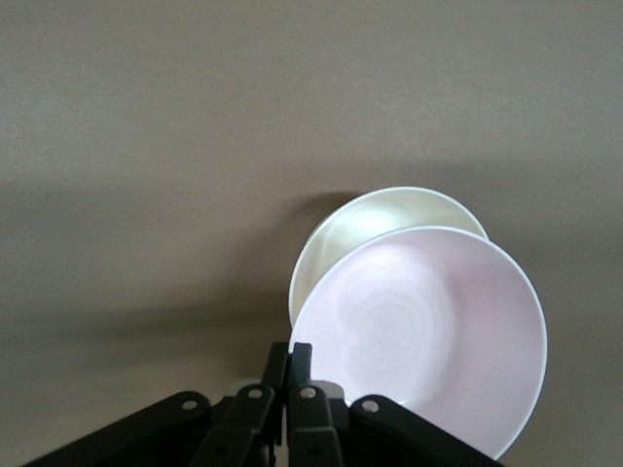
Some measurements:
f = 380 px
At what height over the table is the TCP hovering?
Approx. 7.4 cm.
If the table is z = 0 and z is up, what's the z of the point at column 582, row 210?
Approx. 0.0 cm.
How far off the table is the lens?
Approx. 22.2 cm.
